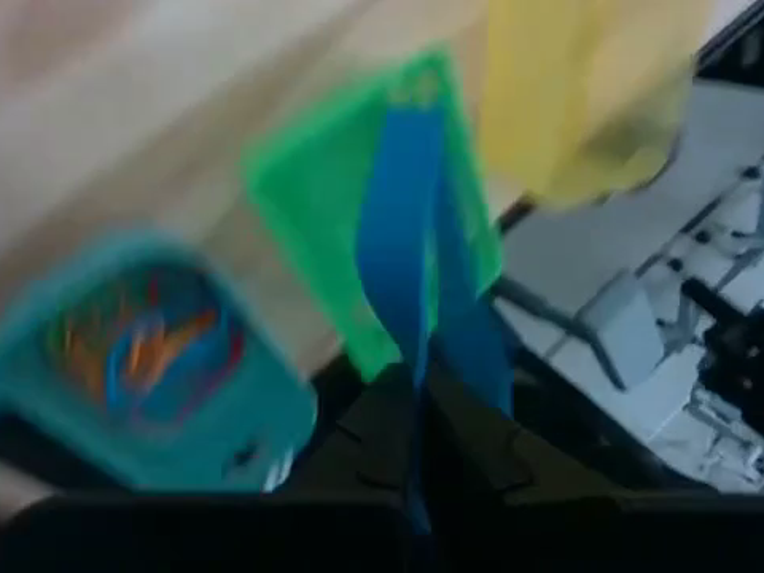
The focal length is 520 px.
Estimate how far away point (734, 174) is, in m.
2.659
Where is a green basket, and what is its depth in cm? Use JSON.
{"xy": [309, 161], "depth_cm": 22.8}
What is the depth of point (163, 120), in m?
0.238
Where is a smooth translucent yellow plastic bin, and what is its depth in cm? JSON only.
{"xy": [589, 58], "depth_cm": 36.9}
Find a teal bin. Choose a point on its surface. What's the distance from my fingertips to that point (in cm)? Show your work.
Where the fingertips would meet: at (413, 381), depth ~ 11.0 cm
Teal bin: at (225, 451), depth ~ 30.4 cm
Forward = object depth - fingertip depth = 30.4 - 11.0 = 19.4 cm
Right of the fingertips ~ -9.3 cm
Down from the fingertips ~ 7.5 cm
Total distance = sqrt(forward**2 + right**2 + down**2) = sqrt(19.4**2 + (-9.3)**2 + 7.5**2) = 22.8 cm
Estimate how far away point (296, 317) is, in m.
0.333
